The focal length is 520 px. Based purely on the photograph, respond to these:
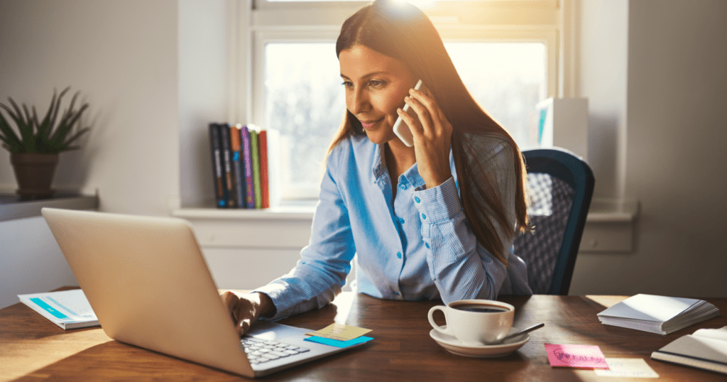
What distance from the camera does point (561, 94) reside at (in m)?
2.22

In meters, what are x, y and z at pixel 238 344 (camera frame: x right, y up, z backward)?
(-0.14, -0.17, -0.58)

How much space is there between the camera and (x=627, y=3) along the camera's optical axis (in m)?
1.89

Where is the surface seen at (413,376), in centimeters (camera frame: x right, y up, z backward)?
(6, -22, -62)

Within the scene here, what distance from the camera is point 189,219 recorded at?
2045mm

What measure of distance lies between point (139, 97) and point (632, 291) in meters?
2.04

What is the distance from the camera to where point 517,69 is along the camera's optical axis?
2.26 meters

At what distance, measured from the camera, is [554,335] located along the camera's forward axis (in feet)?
2.59

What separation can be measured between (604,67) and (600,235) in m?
0.67

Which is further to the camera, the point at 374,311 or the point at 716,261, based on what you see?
the point at 716,261

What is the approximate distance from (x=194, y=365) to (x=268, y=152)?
1.47 m

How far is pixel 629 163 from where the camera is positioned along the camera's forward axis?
1.93 m

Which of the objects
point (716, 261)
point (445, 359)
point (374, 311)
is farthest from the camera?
point (716, 261)

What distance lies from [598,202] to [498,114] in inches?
21.6

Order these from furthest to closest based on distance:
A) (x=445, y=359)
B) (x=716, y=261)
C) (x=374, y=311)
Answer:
1. (x=716, y=261)
2. (x=374, y=311)
3. (x=445, y=359)

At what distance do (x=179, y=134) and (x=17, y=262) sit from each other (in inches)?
27.5

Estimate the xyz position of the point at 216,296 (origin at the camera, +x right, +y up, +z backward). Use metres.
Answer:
(-0.16, -0.11, -0.56)

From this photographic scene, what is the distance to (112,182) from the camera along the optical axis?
206 cm

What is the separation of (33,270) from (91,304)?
1.19 m

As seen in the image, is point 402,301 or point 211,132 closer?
point 402,301

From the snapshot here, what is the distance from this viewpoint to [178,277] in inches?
22.9

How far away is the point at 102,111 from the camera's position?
6.69 ft
